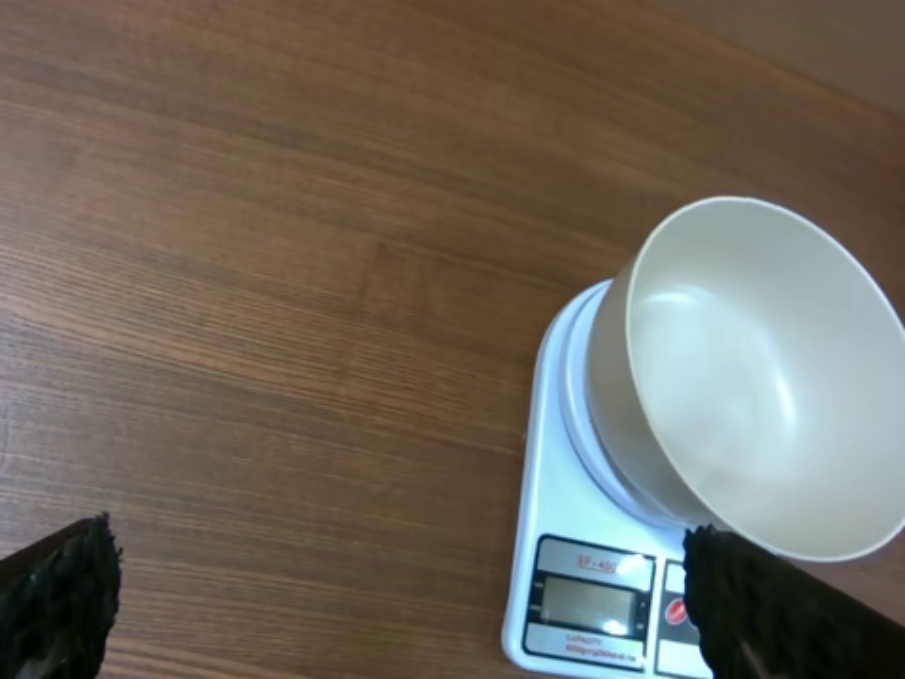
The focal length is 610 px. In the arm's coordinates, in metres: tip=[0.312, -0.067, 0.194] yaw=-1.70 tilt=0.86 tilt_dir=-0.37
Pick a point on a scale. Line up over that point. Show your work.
Scale: at (594, 604)
Spot straight below the gripper: (291, 567)
Gap right in the picture ≈ 0.145 m
Gap up in the picture ≈ -0.015 m
Picture right, in the arm's axes = (cos(yaw), sin(yaw)) = (cos(-1.70), sin(-1.70)) = (-0.129, -0.992)
Picture up, in the arm's axes = (-sin(yaw), cos(yaw)) = (0.992, -0.129)
Move = gap right × picture right + gap up × picture up = 0.145 × (-0.129, -0.992) + (-0.015) × (0.992, -0.129) = (-0.034, -0.142) m
New position = tip + move = (0.312, -0.067) + (-0.034, -0.142) = (0.278, -0.209) m
Distance to move = √((-0.034)² + (-0.142)²) = 0.146 m
Lined up before moving (within 0.02 m)? 0.146 ≥ 0.02, so no
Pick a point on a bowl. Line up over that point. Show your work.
Bowl: at (773, 378)
Spot straight below the gripper: (291, 567)
Gap right in the picture ≈ 0.254 m
Gap up in the picture ≈ 0.103 m
Picture right, in the arm's axes = (cos(yaw), sin(yaw)) = (cos(-1.70), sin(-1.70)) = (-0.129, -0.992)
Picture up, in the arm's axes = (-sin(yaw), cos(yaw)) = (0.992, -0.129)
Move = gap right × picture right + gap up × picture up = 0.254 × (-0.129, -0.992) + 0.103 × (0.992, -0.129) = (0.069, -0.265) m
New position = tip + move = (0.312, -0.067) + (0.069, -0.265) = (0.381, -0.332) m
Distance to move = √(0.069² + (-0.265)²) = 0.274 m
Lined up before moving (within 0.02 m)? 0.274 ≥ 0.02, so no
